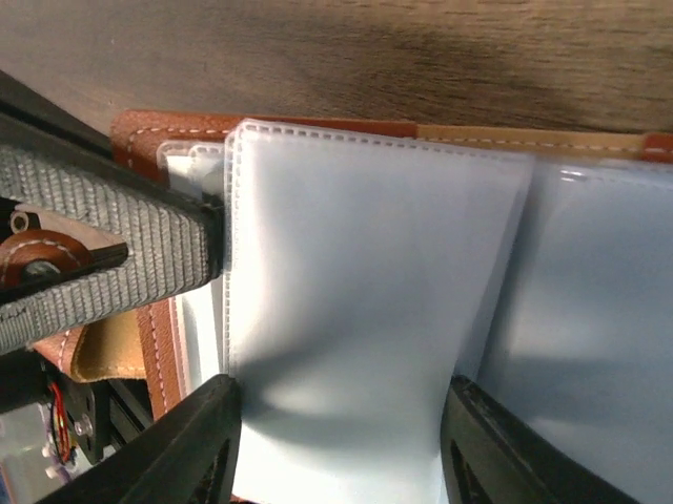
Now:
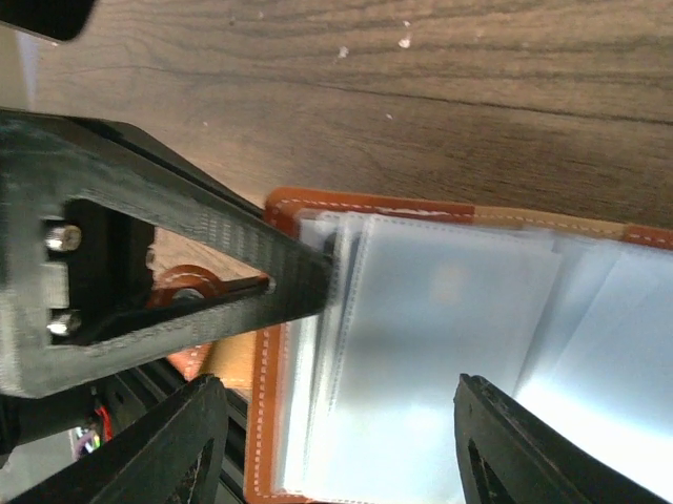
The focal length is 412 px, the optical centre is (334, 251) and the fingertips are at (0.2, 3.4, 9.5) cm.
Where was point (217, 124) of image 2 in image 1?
[124, 40]
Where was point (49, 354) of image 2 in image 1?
out of view
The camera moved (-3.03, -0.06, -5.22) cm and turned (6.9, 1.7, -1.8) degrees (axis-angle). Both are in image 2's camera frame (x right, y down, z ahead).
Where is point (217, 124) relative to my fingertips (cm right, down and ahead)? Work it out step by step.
In image 1: (124, 40)
Lens distortion: small
Corrected for the turn = (124, 40) rotated by (-6.9, -1.7, 1.8) degrees = (126, 90)
Parallax in x = 126 - 217 = -91 px
Pixels from centre = 126 - 334 = -208 px
Depth = (focal length * move right - pixels from centre * move ahead) / parallax = (412 * (-3.03) - (-208) * (-5.22)) / (-91) = (-1248.36 - 1085.76) / (-91) = -2334.12 / (-91) = 25.6 cm
Right of the camera = (x - centre x) * depth / focal length = (217 - 334) * 25.6 / 412 = -7.3 cm
Down from the camera = (y - centre y) * depth / focal length = (124 - 251) * 25.6 / 412 = -7.9 cm
From the fingertips = (right, down, depth) - fingertips = (-7.3, -7.9, 25.6) - (0.2, 3.4, 9.5) = (-7.5, -11.3, 16.1) cm
If I closed now, would that point be between the fingertips? no
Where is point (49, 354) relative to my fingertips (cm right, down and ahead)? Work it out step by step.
In image 1: out of view, so can't triangulate
Estimated depth ~ 9.6 cm
Right of the camera = (x - centre x) * depth / focal length = (49 - 334) * 9.6 / 412 = -6.6 cm
Down from the camera = (y - centre y) * depth / focal length = (354 - 251) * 9.6 / 412 = 2.4 cm
From the fingertips = (right, down, depth) - fingertips = (-6.6, 2.4, 9.6) - (0.2, 3.4, 9.5) = (-6.8, -1.0, 0.1) cm
If I closed now, would that point be between the fingertips? no
